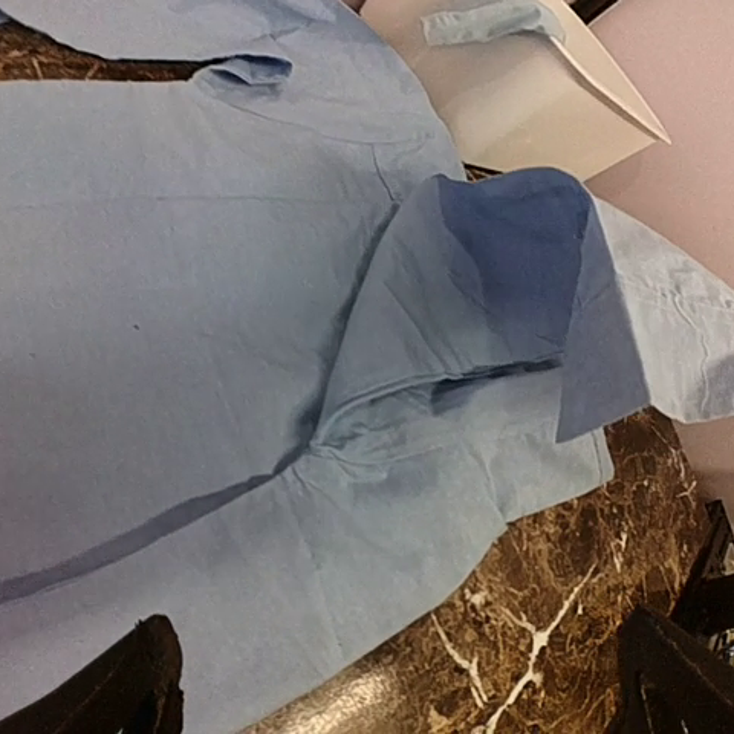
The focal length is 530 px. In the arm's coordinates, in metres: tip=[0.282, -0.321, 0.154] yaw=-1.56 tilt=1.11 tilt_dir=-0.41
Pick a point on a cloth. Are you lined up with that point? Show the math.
Cloth: at (482, 23)
Spot straight below the gripper: (191, 639)
Error right in the image ≈ 0.079 m
Error up in the image ≈ 0.383 m
Image right, in the arm's axes = (cos(yaw), sin(yaw)) = (cos(-1.56), sin(-1.56)) = (0.011, -1.000)
Image up, in the arm's axes = (-sin(yaw), cos(yaw)) = (1.000, 0.011)
Move = error right × image right + error up × image up = 0.079 × (0.011, -1.000) + 0.383 × (1.000, 0.011) = (0.384, -0.075) m
Target = tip + move = (0.282, -0.321) + (0.384, -0.075) = (0.666, -0.396) m
Distance to move = √(0.384² + (-0.075)²) = 0.391 m
Lined up (within 0.02 m)? 0.391 ≥ 0.02, so no
